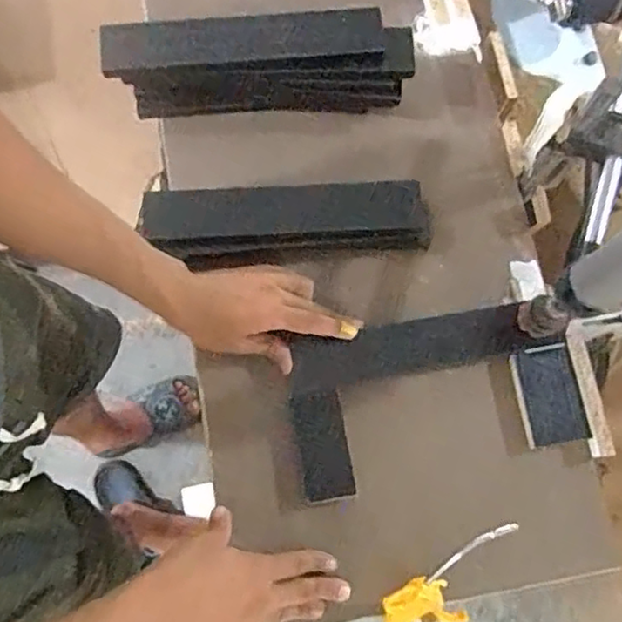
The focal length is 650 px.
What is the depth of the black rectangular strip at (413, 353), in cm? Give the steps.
Opposite edges: (290, 376), (543, 341)
Physical span ≈ 26.8 cm
Span in pixels = sqrt((543 - 290)^2 + (376 - 341)^2) = 255 px
Distance from the camera = focal length * physical span / span in pixels = 650 * 26.8 / 255 = 68.3 cm
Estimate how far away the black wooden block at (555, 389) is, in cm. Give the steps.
Opposite edges: (536, 348), (561, 444)
Physical span ≈ 10.3 cm
Span in pixels = sqrt((561 - 536)^2 + (444 - 348)^2) = 99 px
Distance from the camera = focal length * physical span / span in pixels = 650 * 10.3 / 99 = 67.6 cm
